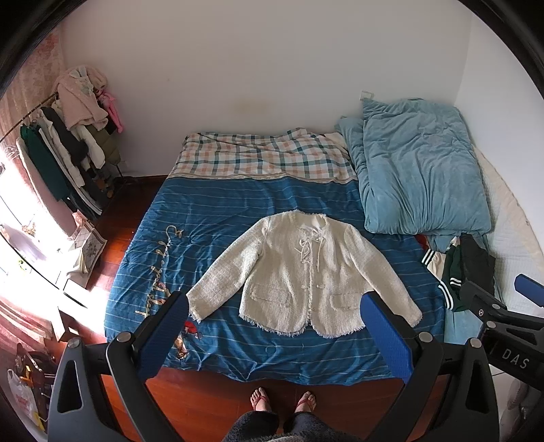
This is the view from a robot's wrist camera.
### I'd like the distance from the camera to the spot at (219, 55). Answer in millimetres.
Approximately 876 millimetres.

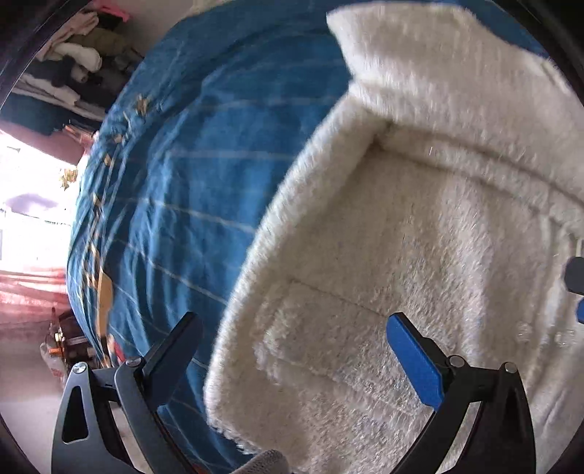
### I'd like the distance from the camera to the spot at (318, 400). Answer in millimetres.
Approximately 130 millimetres.

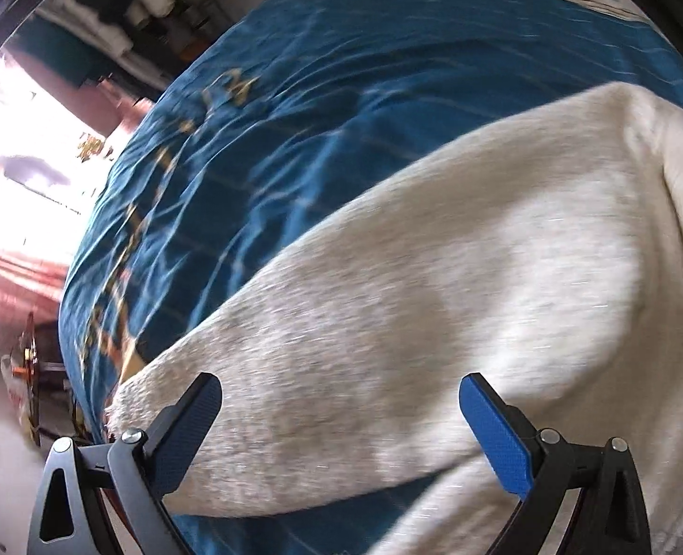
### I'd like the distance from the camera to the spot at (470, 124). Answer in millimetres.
Approximately 167 millimetres.

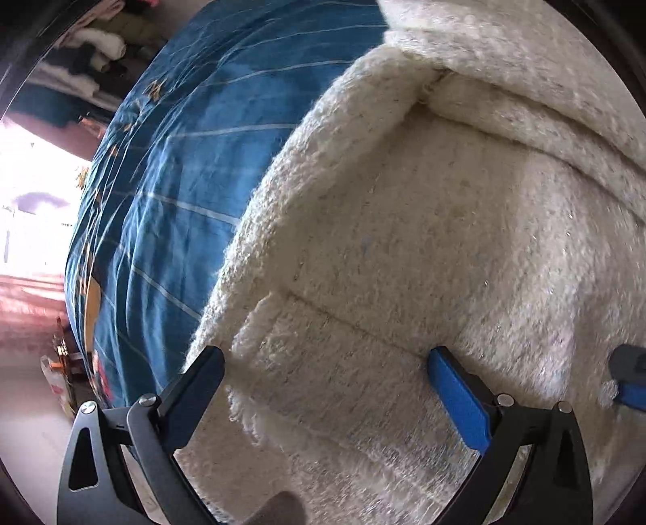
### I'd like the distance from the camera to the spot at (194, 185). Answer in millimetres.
Approximately 155 millimetres.

